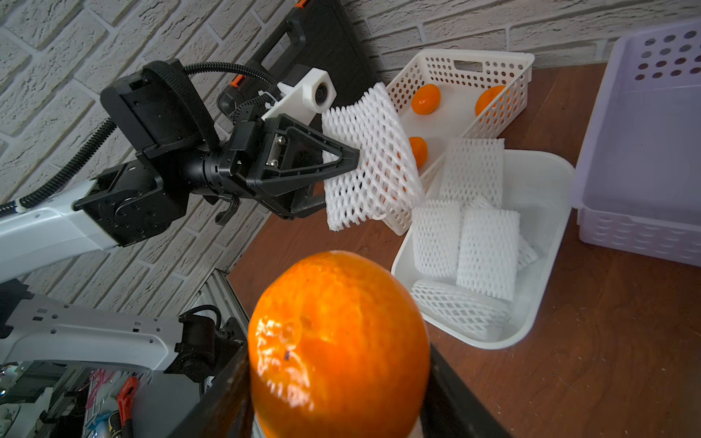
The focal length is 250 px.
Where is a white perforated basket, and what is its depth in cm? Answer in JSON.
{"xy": [441, 67], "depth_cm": 52.8}
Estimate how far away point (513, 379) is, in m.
0.27
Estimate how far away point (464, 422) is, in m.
0.06
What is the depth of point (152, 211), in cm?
24.1
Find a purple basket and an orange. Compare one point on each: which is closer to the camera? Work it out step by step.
Purple basket: at (626, 189), depth ≈ 29.0 cm
Orange: at (339, 352), depth ≈ 6.5 cm
Compare the depths: 6.5 < 29.0
Answer: orange
